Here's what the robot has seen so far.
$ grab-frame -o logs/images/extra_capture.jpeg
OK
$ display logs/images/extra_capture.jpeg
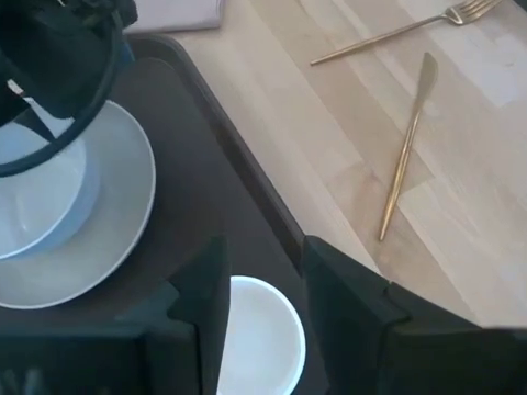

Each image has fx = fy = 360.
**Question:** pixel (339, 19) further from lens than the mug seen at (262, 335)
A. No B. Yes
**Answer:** B.

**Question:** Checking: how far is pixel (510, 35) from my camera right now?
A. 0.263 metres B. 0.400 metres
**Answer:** B.

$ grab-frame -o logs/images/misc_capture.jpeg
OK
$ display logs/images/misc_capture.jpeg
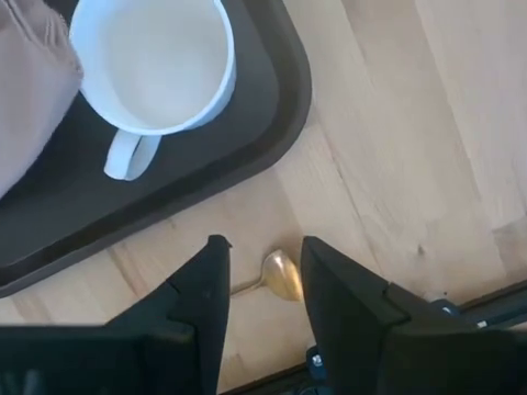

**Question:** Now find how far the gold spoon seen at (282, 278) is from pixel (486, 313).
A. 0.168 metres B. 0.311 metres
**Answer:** A.

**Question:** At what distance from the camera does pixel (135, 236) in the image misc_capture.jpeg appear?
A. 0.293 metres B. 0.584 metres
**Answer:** A.

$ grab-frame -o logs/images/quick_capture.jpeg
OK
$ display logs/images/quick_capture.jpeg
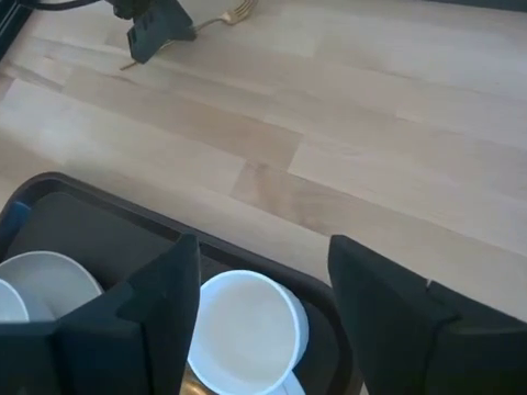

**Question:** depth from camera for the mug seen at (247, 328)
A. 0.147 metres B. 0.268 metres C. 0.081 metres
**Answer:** B.

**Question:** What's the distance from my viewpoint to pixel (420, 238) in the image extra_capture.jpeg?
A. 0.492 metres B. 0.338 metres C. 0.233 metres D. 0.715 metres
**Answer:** B.

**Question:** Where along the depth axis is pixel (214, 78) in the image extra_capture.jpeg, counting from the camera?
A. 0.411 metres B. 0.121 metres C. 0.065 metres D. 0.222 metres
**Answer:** A.

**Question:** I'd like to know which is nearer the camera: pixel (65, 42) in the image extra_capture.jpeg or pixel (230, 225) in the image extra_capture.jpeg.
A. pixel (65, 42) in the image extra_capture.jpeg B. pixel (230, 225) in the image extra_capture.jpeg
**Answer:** A.

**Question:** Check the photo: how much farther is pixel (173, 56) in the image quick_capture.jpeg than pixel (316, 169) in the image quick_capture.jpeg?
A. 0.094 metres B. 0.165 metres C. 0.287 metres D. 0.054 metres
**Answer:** A.

